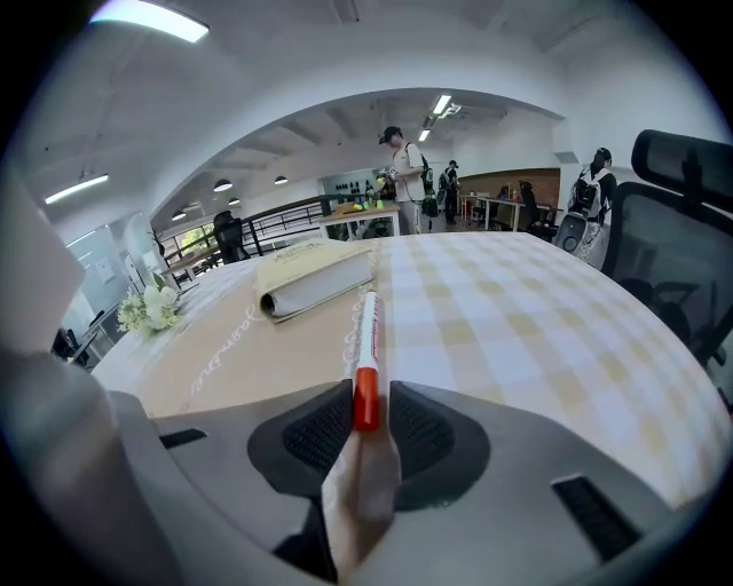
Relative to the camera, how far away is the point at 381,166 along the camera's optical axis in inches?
159.72

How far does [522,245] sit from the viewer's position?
0.32 meters

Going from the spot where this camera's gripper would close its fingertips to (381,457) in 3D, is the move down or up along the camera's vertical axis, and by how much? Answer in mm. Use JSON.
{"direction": "down", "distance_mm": 38}

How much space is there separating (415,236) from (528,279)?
1.017 ft

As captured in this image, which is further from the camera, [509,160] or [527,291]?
[509,160]

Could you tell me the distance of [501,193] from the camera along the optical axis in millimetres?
2890

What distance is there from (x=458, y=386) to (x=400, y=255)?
27.4 cm

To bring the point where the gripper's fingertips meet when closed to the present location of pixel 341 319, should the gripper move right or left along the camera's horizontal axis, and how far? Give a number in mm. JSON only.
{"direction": "left", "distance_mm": 26}

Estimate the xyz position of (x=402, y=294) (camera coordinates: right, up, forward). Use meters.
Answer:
(0.040, 0.003, 0.219)

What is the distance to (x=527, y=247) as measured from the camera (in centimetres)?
30.5

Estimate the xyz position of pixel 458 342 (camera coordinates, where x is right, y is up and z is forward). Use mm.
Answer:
(77, -40, 140)

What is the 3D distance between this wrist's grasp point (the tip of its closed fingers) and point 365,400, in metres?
0.02

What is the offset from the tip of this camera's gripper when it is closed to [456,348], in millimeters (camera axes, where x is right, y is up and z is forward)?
(80, 9, 29)

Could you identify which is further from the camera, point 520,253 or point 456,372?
point 520,253

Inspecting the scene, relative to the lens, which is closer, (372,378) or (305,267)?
(372,378)

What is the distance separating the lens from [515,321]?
0.14 meters

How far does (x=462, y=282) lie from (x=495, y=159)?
470.1 centimetres

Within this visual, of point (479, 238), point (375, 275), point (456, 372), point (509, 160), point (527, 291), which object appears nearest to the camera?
point (456, 372)

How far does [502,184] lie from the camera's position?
2798 millimetres

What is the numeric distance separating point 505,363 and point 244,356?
24.9 cm

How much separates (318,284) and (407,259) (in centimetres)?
18.1

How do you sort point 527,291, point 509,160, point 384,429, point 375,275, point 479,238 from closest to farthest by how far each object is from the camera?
point 384,429 < point 527,291 < point 375,275 < point 479,238 < point 509,160

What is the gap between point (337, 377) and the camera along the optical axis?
0.13 m

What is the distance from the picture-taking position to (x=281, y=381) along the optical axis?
0.13m

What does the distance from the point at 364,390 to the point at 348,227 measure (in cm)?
284.0

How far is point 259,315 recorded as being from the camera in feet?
0.74

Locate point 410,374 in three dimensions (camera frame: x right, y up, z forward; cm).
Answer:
(3.0, -5.9, 12.3)
